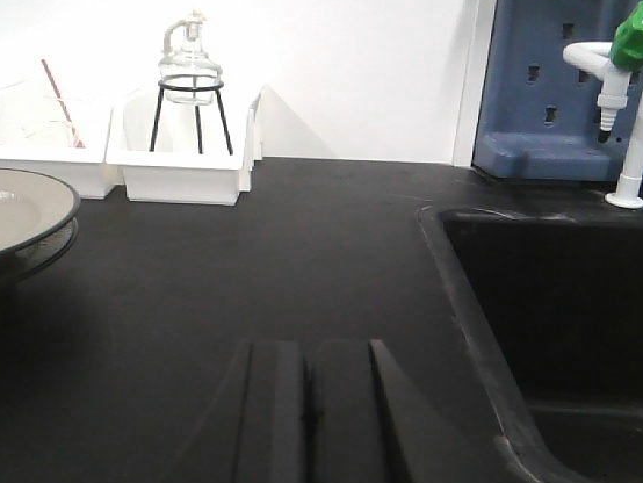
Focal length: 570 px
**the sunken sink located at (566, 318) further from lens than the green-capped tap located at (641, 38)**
yes

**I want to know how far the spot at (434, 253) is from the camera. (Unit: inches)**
22.9

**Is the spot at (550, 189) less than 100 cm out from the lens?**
yes

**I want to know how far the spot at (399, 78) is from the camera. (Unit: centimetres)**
82.4

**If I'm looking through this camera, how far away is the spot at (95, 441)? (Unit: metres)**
0.333

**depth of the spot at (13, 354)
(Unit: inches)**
15.9

